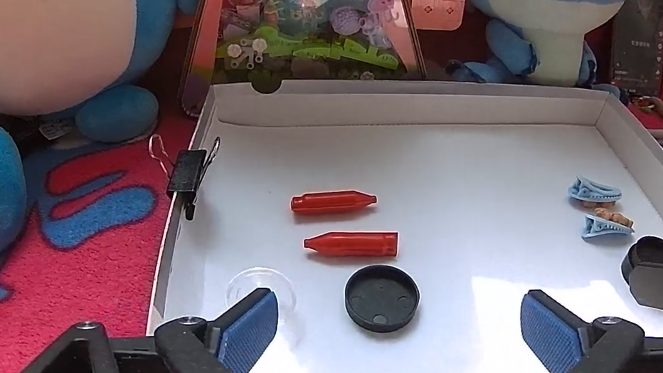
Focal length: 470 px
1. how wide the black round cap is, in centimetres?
3.5 centimeters.
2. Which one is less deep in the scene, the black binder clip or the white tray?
The black binder clip.
